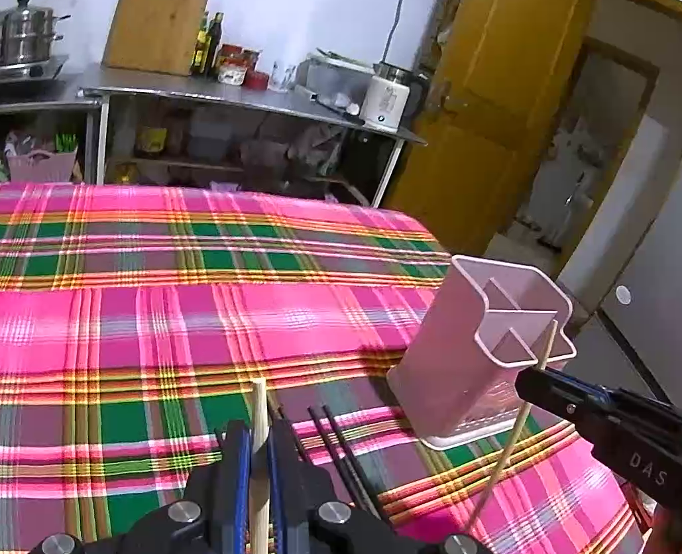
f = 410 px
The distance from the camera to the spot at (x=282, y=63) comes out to 1.47 m.
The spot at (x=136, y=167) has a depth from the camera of 1.41 m.
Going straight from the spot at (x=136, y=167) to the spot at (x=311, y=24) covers 0.93 m.
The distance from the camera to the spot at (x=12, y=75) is 0.76 m.
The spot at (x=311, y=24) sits 1.46 m from the camera.
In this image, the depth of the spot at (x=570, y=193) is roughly 3.69 m.
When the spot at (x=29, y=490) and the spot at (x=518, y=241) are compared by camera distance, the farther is the spot at (x=518, y=241).
